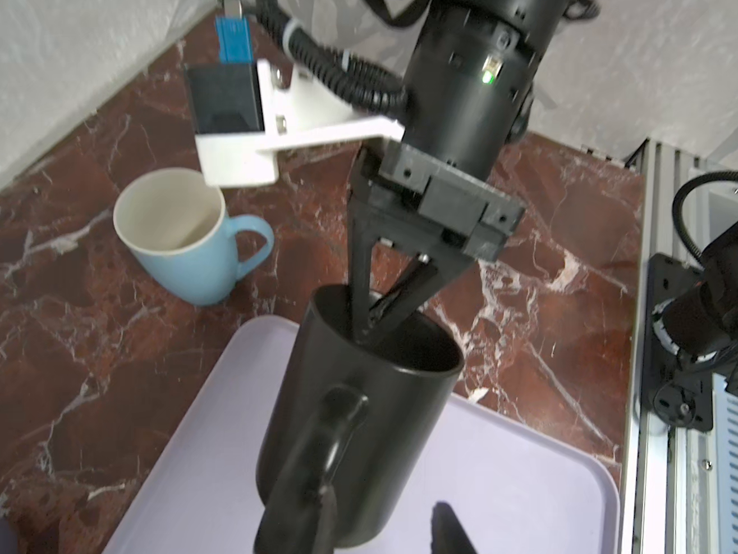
- How far would the fingers have to move in a straight line to touch the black mug at (361,400)? Tell me briefly.
- 5.5 cm, roughly.
- Where does the blue mug at (178,229) sit, left or right, with respect to the gripper? Tell me briefly.
- Looks like left.
- How much does the wrist need to advance for the fingertips to be even with the blue mug at (178,229)? Tell me briefly.
- It's 29.1 cm.
